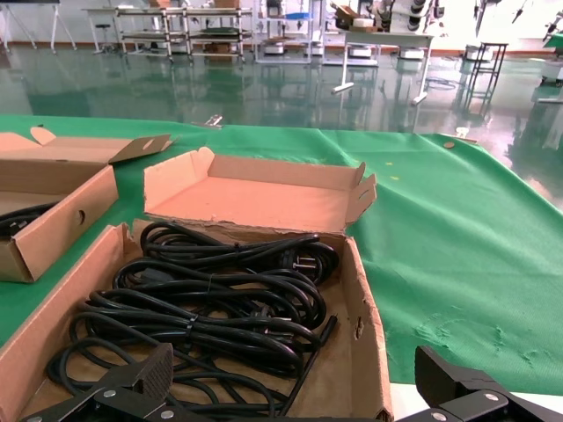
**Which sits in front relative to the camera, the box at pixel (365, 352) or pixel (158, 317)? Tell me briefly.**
Going with the box at pixel (365, 352).

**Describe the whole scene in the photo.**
Open cardboard boxes holding black cables sit on a green covering, with dark gripper parts visible at the bottom edge. Behind them is a large room with a shiny floor, where tables, shelving and other equipment stand.

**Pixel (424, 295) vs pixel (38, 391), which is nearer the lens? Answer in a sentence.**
Pixel (38, 391) is the nearer one.

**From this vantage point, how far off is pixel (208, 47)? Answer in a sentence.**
Its depth is about 4833 mm.

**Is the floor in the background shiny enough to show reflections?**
Yes, the floor in the background is glossy and reflects the things around it.

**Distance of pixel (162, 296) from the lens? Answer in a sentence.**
Its depth is about 301 mm.

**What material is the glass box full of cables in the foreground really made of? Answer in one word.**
Cardboard

